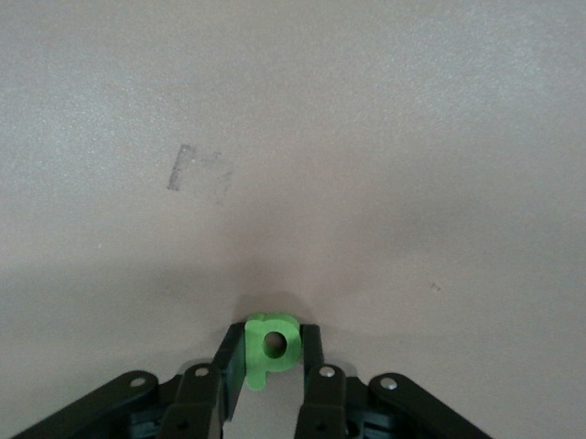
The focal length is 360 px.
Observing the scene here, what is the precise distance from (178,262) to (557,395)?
0.176 meters

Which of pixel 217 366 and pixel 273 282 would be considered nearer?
pixel 217 366

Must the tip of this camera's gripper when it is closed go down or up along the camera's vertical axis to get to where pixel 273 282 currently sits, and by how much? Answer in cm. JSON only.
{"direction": "up", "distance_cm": 3.7}

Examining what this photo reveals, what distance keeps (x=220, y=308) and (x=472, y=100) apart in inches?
5.32

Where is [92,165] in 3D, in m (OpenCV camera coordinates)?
(-0.084, -0.024, 0.146)

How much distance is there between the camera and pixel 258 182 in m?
0.146

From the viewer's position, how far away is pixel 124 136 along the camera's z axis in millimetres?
144

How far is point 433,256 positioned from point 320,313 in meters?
0.053

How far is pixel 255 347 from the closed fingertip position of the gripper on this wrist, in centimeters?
2.2

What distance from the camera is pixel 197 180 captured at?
14.6 centimetres

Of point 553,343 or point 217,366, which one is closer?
point 217,366

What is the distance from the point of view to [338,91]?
141 millimetres

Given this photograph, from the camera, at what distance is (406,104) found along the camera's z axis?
0.141 m

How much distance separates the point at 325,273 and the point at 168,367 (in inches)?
3.21

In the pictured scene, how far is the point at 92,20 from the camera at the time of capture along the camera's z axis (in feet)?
0.456

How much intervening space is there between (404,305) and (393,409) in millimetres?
57

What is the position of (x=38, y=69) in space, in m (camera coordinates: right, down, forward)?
(-0.103, -0.062, 0.141)

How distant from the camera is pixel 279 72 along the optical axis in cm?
14.1

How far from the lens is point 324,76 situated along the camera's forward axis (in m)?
0.141

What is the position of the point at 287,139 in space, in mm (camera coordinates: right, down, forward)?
(-3, -34, 144)

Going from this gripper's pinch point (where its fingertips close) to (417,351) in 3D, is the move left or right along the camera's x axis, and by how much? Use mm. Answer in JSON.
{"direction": "right", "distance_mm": 64}

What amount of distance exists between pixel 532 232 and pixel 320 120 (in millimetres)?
100

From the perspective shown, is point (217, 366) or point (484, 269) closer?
point (217, 366)

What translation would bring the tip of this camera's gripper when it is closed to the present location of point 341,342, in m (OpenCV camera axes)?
(0.030, -0.011, -0.011)

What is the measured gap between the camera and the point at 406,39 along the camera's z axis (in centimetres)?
13.8
